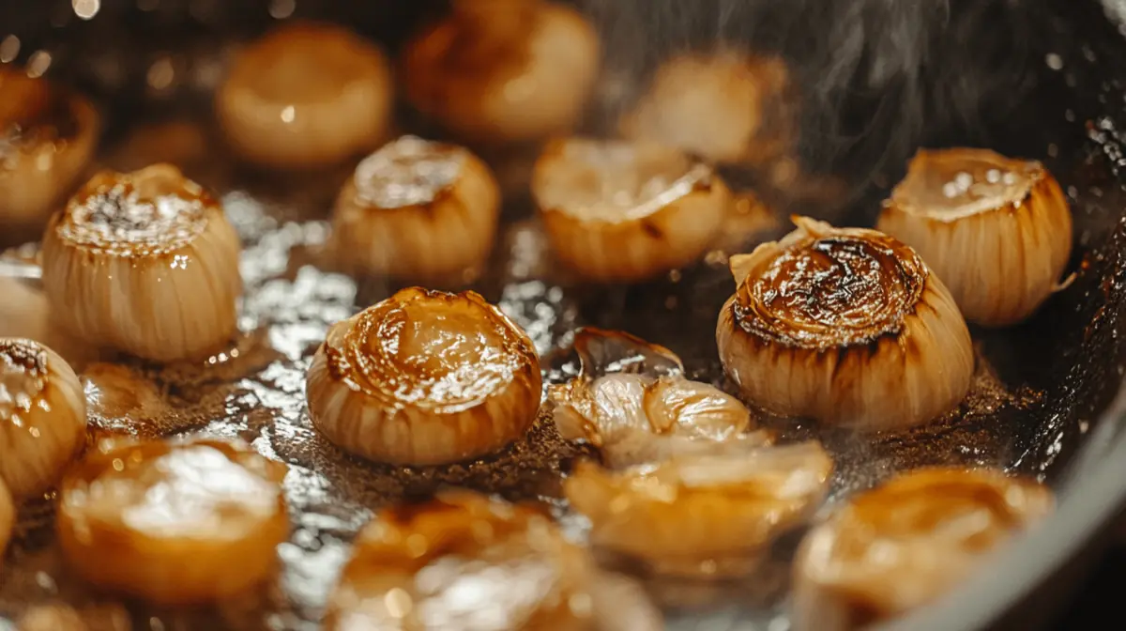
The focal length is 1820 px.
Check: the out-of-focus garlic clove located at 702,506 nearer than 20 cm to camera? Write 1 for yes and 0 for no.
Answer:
0
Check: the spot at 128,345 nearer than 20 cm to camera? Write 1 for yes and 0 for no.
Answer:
0
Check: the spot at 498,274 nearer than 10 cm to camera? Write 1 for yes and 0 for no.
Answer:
0
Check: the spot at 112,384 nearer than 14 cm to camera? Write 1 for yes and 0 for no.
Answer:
0
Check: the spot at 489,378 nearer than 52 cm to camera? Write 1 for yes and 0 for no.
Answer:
1
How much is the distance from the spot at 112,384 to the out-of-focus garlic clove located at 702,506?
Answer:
10.4 cm.
